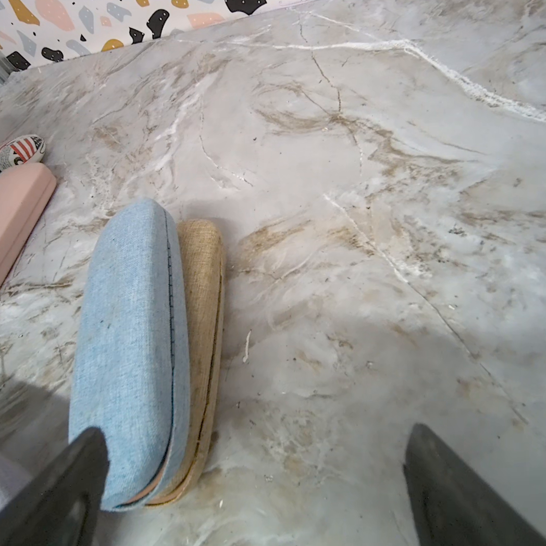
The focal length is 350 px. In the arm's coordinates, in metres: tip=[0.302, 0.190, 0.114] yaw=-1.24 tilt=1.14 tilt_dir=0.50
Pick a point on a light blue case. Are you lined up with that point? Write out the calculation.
Light blue case: pixel (132, 347)
Where the gripper would land if lowered vertically: (326, 483)
Gap right in the image: about -0.073 m
Gap up in the image: about 0.046 m
Image right, in the arm's axes = (cos(yaw), sin(yaw)) = (cos(-1.24), sin(-1.24)) = (0.325, -0.946)
Image up, in the arm's axes = (-sin(yaw), cos(yaw)) = (0.946, 0.325)
Move = gap right * image right + gap up * image up = -0.073 * (0.325, -0.946) + 0.046 * (0.946, 0.325) = (0.020, 0.084) m
New position = tip + move = (0.302, 0.190) + (0.020, 0.084) = (0.322, 0.274) m
Distance to move = sqrt(0.020^2 + 0.084^2) = 0.086 m
Lined up (within 0.02 m)? 0.086 >= 0.02, so no
